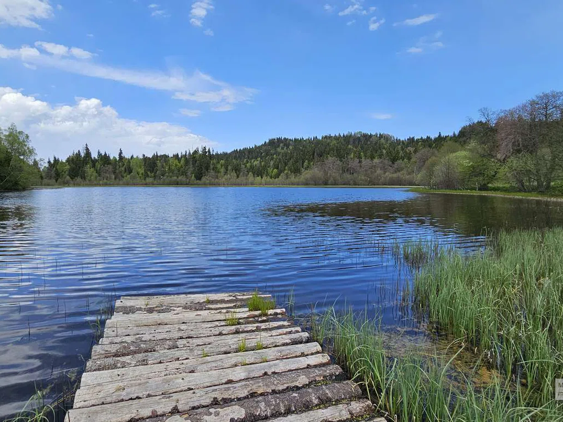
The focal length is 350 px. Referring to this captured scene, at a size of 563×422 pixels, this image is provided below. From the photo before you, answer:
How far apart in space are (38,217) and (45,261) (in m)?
17.5

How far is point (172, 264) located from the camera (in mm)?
13049

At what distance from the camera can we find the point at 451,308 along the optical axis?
743cm

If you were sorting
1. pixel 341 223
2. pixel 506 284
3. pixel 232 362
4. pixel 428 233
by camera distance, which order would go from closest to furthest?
pixel 232 362 → pixel 506 284 → pixel 428 233 → pixel 341 223

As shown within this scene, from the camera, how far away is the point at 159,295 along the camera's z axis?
876 centimetres

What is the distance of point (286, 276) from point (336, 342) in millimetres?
6044

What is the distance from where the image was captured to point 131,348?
505 centimetres

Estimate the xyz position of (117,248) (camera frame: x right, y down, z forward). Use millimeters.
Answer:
(-7613, 1720, 15694)

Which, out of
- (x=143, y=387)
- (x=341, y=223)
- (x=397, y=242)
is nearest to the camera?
(x=143, y=387)

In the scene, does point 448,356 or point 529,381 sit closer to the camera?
point 529,381

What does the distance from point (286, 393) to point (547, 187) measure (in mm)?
68303

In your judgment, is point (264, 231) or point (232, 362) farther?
point (264, 231)

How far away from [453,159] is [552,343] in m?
79.8

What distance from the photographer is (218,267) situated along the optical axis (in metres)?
12.8

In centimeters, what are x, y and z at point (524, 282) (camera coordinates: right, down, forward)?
(556, 165, 881)

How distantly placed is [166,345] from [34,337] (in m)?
3.24

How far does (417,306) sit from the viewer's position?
895cm

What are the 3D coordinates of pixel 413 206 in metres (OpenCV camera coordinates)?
(14.87, -0.53, 42.34)

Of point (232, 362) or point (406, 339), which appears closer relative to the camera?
point (232, 362)

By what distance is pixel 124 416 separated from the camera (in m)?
3.43

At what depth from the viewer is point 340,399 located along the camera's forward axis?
13.5ft

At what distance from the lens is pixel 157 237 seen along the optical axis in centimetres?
1893

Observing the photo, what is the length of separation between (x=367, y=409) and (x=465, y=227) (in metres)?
22.6
